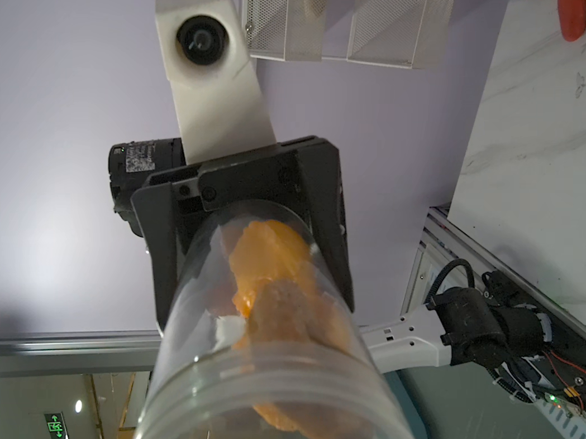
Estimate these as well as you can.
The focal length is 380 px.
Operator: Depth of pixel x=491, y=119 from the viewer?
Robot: About 64.7 centimeters from the camera.
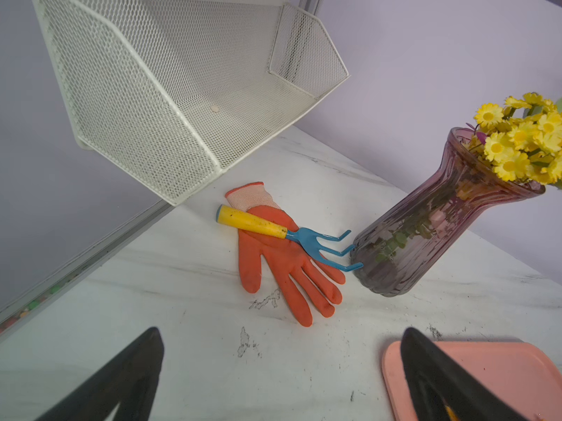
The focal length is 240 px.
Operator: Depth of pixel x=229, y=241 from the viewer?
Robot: About 33.2 centimeters from the camera.
